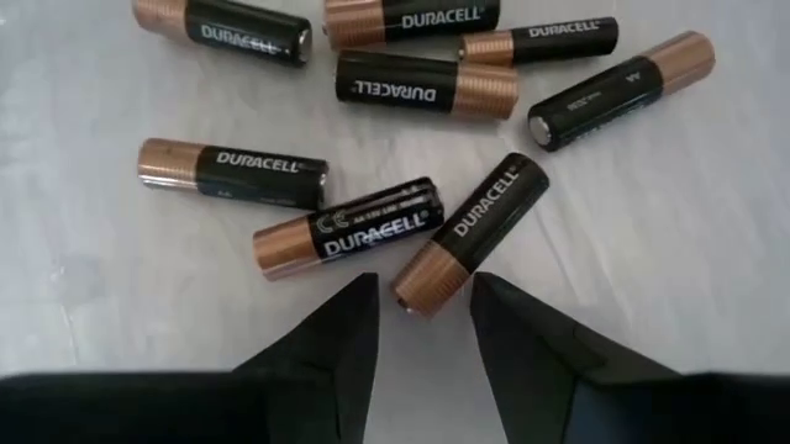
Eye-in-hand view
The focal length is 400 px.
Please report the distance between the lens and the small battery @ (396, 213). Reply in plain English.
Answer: The camera sees the small battery @ (396, 213) at a depth of 9.4 cm.
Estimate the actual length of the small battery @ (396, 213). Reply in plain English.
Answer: The longest visible dimension of the small battery @ (396, 213) is 4.4 cm.
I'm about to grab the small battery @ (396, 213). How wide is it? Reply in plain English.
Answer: The small battery @ (396, 213) has a width of 1.2 cm.
